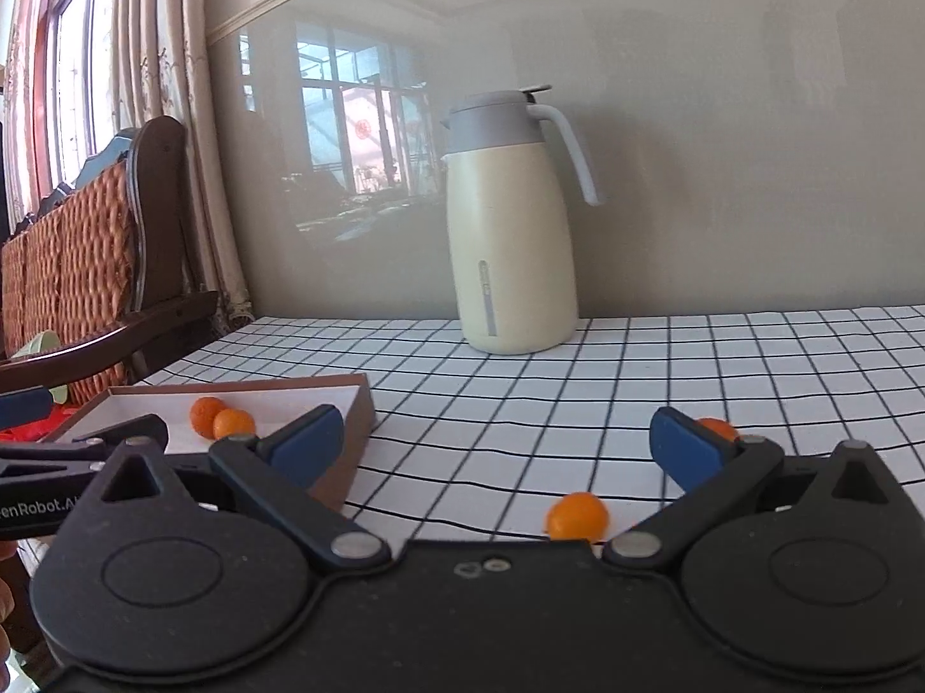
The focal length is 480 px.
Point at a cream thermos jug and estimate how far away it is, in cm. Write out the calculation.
Pixel: (513, 229)
Edges: (519, 90), (525, 353)
Span in pixels = sqrt((525 - 519)**2 + (353 - 90)**2) = 263 px
Physical span ~ 26.9 cm
Depth = focal length * physical span / span in pixels = 480 * 26.9 / 263 = 49.1 cm
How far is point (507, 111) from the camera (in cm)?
44.4
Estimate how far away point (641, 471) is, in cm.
28.7
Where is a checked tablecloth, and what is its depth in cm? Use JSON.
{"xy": [797, 375], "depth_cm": 35.5}
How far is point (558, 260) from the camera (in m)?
0.487
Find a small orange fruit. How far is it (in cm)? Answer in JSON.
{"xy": [578, 515], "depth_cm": 22.6}
